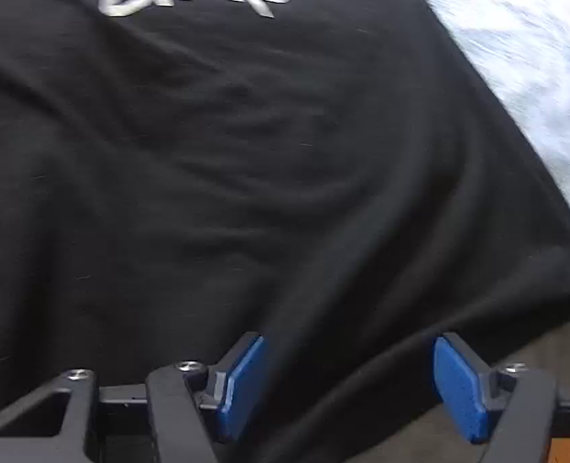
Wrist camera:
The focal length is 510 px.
> Find the black T-shirt and give the pixel.
column 156, row 115
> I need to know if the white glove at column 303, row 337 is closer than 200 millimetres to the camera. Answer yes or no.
can't see any white glove
